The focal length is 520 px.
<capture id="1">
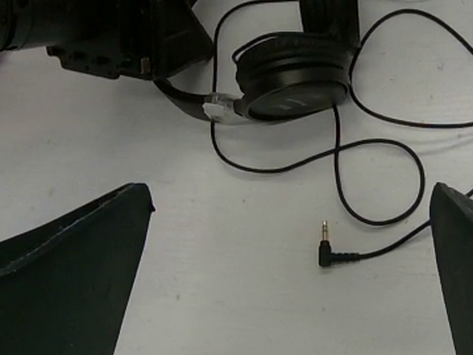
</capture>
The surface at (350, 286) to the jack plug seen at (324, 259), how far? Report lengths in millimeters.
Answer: Best guess: 21 mm.
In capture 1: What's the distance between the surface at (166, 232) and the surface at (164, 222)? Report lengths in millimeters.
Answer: About 8 mm.
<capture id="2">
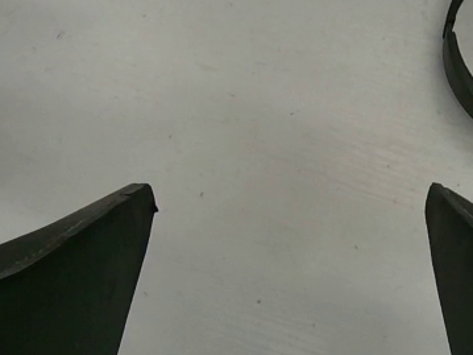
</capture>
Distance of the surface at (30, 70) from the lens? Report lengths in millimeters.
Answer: Looks like 354 mm.
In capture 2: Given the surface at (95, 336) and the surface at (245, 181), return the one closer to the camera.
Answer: The surface at (95, 336) is closest.
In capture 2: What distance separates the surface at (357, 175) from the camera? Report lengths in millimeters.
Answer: 295 mm.
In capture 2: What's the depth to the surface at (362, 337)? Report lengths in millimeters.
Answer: 285 mm from the camera.
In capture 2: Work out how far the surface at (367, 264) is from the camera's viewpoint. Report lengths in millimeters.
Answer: Roughly 288 mm.
